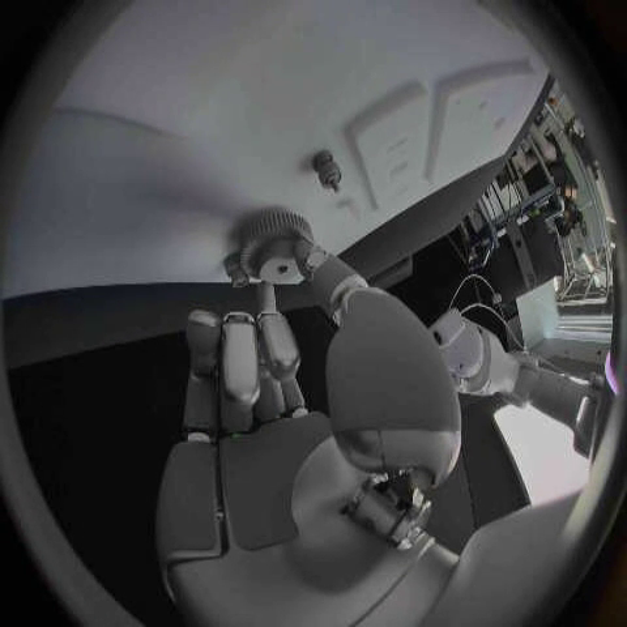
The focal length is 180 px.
Less than 60 mm from the camera: is that where the spot at pixel <207, 196> is? (Y/N)
N.
What depth does the camera see the grey gear at <274, 244> at? Roughly is fine.
117 mm.
Camera-to-spot at pixel <396, 150> range? Roughly is fine.
92 mm.
For this image, determine the depth of the spot at pixel <431, 175>. Roughly is fine.
133 mm.
